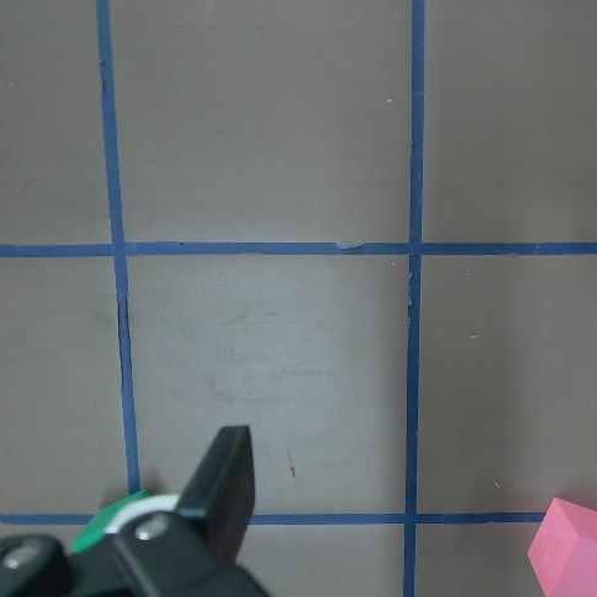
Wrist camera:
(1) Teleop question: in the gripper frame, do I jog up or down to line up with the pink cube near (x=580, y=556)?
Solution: Down.
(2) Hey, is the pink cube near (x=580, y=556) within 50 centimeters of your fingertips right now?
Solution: Yes.
